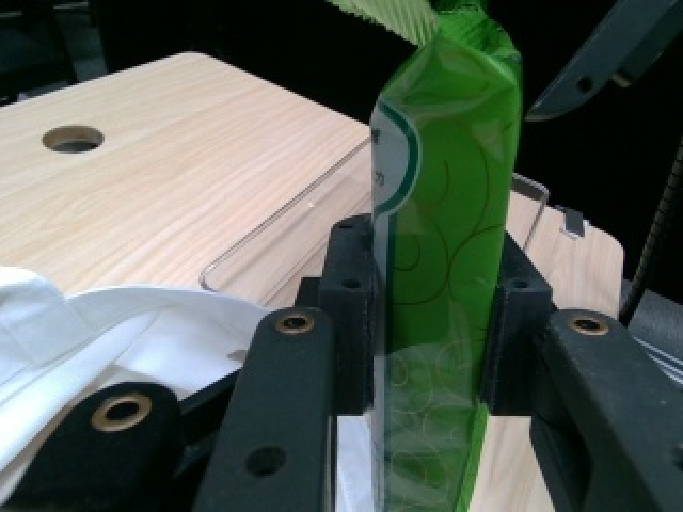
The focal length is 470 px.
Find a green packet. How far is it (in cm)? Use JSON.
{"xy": [445, 122], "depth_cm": 7.0}
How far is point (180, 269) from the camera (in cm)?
34.6
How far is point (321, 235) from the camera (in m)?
0.409
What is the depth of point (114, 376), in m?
0.219
